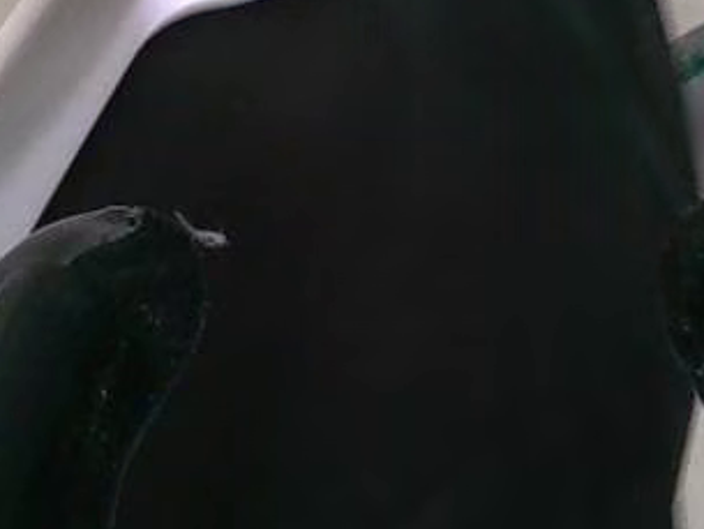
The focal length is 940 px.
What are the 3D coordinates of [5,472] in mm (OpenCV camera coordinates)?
(-22, 13, 62)

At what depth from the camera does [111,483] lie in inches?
3.10

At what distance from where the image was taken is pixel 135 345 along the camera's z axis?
0.272 ft

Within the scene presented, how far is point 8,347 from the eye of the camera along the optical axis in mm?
68

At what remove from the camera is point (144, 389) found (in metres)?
0.09

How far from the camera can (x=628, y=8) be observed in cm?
21.2

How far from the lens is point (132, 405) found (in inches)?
3.27

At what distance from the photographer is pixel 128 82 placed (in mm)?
175

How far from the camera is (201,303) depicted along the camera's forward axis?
103 millimetres

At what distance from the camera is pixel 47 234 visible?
8.7cm
